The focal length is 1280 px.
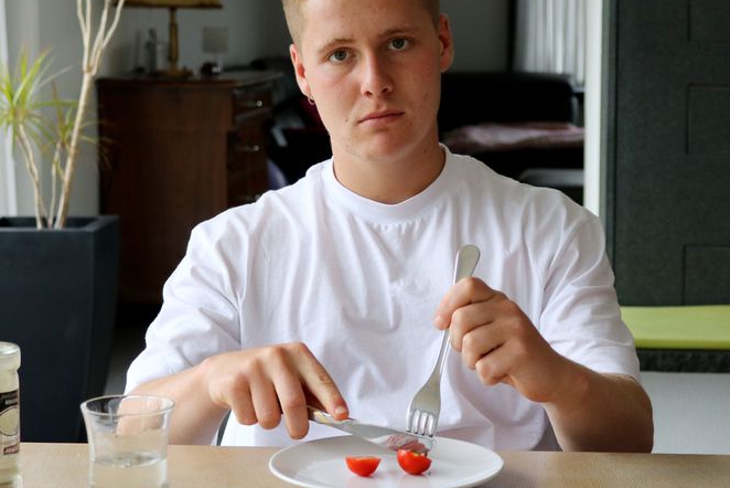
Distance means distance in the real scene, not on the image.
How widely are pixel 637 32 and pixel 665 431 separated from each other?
936 millimetres

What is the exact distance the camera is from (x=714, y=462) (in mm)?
1267

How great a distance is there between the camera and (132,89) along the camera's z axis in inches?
199

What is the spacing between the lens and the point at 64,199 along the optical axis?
3.37 meters

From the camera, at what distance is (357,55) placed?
1.52 meters

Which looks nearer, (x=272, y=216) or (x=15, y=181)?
(x=272, y=216)

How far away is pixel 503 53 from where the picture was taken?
31.8 feet

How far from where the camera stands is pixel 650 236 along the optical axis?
119 inches

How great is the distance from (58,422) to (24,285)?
0.37 m

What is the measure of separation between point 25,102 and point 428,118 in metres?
2.17

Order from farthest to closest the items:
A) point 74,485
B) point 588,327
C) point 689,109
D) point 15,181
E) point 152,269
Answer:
point 152,269 → point 15,181 → point 689,109 → point 588,327 → point 74,485

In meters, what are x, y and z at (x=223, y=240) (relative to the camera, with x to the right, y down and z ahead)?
(-0.18, -0.01, 1.61)

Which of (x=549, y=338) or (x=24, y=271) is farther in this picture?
(x=24, y=271)

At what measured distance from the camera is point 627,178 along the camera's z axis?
3006 millimetres

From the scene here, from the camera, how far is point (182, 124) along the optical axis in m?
5.06

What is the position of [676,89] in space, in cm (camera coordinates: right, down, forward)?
(73, -36, 297)

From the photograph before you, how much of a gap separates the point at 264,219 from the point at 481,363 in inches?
18.2

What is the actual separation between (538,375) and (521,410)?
26cm

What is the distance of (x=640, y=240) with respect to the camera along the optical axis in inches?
119

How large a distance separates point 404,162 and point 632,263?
154 cm

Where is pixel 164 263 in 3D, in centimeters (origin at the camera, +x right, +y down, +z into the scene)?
(-79, 8, 513)

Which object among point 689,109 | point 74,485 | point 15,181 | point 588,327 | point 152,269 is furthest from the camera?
point 152,269

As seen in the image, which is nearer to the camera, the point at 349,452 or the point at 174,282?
the point at 349,452
